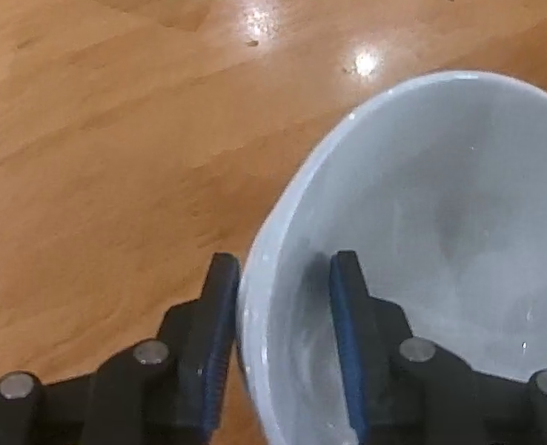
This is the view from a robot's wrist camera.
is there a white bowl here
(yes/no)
yes
